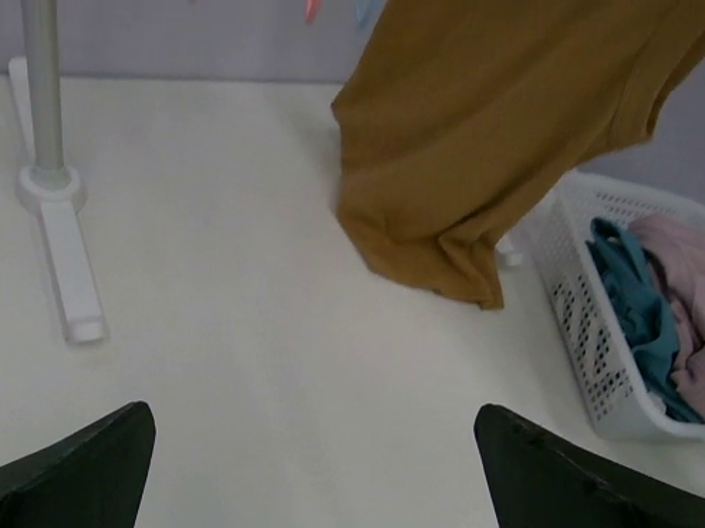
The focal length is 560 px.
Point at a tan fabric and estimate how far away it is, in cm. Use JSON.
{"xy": [474, 100], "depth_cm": 50.4}
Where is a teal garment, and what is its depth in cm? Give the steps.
Pixel: (641, 308)
Opposite edges: (605, 220), (688, 421)
Size in the image = √((688 - 605)² + (421 - 220)²) = 217 px
Real size ≈ 22.7 cm
Distance from the camera = focal length · real size / size in the image = 560 · 22.7 / 217 = 58.6 cm
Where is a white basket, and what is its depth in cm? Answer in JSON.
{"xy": [623, 410], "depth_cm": 55.7}
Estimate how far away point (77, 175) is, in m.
0.550
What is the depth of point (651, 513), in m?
0.077
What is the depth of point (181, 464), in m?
0.457
